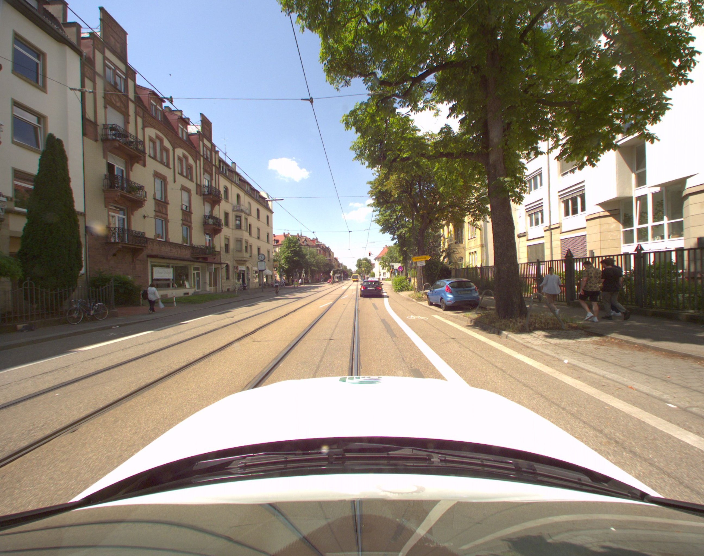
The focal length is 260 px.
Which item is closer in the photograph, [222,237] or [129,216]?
[129,216]

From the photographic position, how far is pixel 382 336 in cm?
661

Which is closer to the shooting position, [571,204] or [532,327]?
[532,327]

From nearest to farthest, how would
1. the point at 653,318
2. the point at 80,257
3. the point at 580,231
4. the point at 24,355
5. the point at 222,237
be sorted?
the point at 24,355 → the point at 653,318 → the point at 80,257 → the point at 580,231 → the point at 222,237

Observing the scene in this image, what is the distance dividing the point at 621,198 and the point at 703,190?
13.2ft

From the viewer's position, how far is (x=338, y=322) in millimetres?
9064

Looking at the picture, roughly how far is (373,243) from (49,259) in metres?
46.7

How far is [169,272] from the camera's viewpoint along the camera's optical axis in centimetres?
2393

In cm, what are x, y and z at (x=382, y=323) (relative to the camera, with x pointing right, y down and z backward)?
(84, 154, -880)

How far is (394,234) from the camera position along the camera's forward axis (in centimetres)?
2840

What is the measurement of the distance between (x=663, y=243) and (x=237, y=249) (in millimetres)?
39820

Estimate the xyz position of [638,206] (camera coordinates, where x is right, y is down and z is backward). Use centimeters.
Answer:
(1544, -379, -1442)

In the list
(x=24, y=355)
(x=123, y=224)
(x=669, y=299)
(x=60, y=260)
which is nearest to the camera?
(x=24, y=355)

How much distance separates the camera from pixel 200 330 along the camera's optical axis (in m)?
8.29

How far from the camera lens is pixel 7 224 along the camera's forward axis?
12814mm

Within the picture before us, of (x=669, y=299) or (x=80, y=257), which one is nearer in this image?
(x=669, y=299)

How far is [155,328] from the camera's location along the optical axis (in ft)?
30.2

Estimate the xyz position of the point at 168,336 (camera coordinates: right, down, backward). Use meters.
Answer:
(-5.48, 1.72, -7.67)

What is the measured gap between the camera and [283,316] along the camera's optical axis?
1117cm

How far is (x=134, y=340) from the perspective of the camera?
723 centimetres

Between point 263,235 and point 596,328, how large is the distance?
48594mm

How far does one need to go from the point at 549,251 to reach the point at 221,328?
22743 millimetres

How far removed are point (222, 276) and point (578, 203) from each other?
1476 inches
